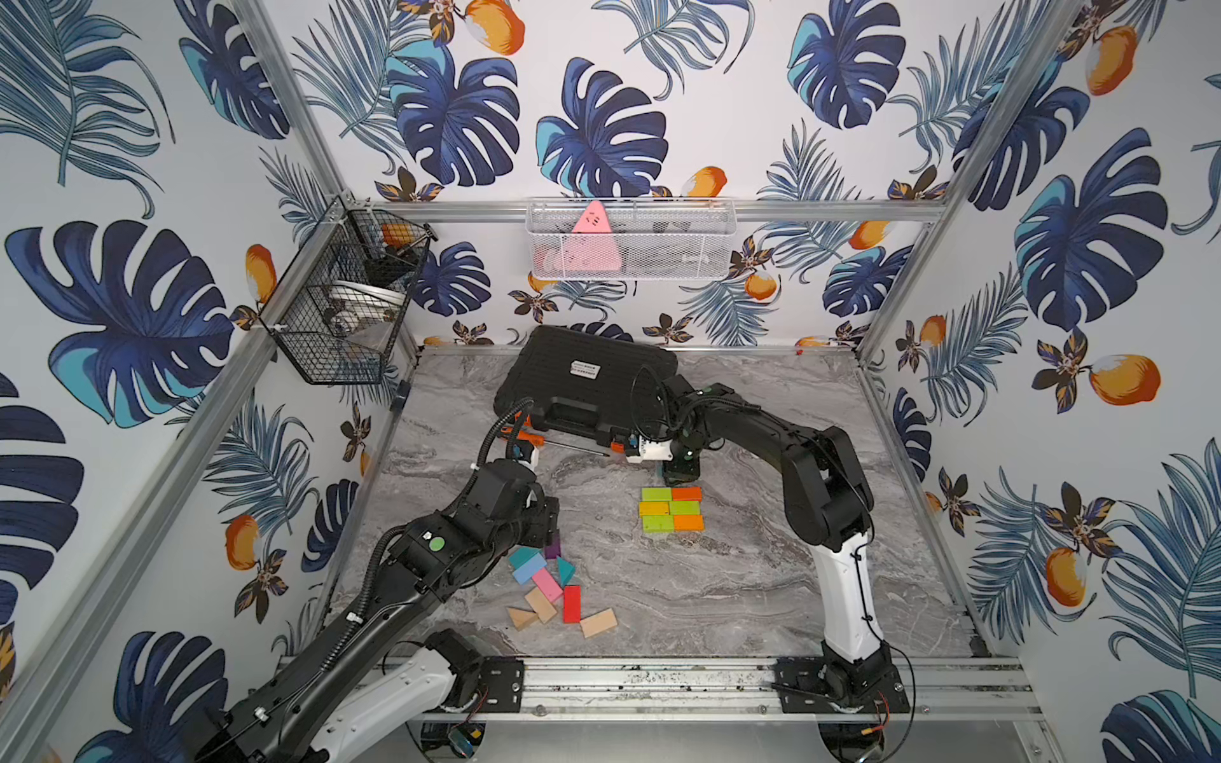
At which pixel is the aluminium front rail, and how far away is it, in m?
(556, 688), 0.771 m
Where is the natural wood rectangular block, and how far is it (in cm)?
(592, 624), 81.5 cm
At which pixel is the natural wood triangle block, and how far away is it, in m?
(520, 617), 0.811 m
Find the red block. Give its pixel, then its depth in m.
(572, 593), 0.845 m
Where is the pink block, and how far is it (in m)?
(547, 584), 0.857 m
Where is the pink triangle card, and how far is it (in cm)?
(591, 239), 94.0 cm
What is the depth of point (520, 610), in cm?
82.6
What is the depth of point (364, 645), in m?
0.442
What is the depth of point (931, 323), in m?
1.017
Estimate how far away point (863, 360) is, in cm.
125.8
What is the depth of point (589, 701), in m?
0.750
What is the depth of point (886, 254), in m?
1.061
